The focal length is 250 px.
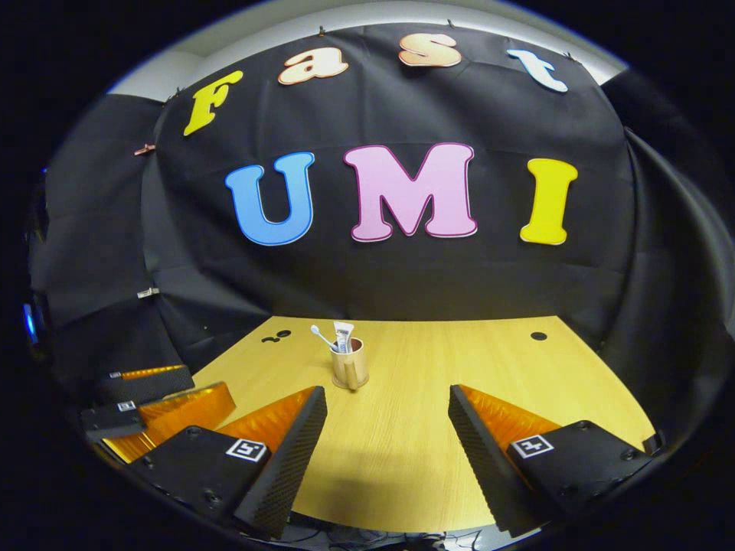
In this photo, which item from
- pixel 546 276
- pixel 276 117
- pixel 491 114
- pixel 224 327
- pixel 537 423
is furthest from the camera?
pixel 224 327

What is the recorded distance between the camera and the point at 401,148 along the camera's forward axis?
0.56 metres

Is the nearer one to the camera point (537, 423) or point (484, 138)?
point (537, 423)

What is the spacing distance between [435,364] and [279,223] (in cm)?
62.5

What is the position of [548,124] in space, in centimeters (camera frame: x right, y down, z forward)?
(51.0, -50.9, 43.1)

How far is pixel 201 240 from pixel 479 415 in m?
0.96

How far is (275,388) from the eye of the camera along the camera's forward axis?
51.9cm

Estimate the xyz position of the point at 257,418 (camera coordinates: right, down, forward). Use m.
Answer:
(-0.058, 0.083, 0.098)

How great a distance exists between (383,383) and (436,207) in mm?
517

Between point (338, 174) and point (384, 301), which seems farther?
point (384, 301)

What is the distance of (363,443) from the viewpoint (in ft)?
1.14

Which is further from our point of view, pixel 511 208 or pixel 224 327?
pixel 224 327

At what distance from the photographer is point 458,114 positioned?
49.1cm

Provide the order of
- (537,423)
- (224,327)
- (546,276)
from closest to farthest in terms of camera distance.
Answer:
(537,423)
(546,276)
(224,327)

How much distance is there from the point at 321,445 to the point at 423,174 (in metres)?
0.73

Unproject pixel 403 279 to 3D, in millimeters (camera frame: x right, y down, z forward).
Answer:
(108, 14, 732)

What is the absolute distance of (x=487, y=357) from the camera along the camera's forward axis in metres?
0.54

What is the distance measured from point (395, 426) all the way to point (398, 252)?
1.650 ft

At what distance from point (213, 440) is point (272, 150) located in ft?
2.47

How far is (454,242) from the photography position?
649mm

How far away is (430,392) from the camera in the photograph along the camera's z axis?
46.4 centimetres

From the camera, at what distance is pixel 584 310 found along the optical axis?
638mm

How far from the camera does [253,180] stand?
630 mm
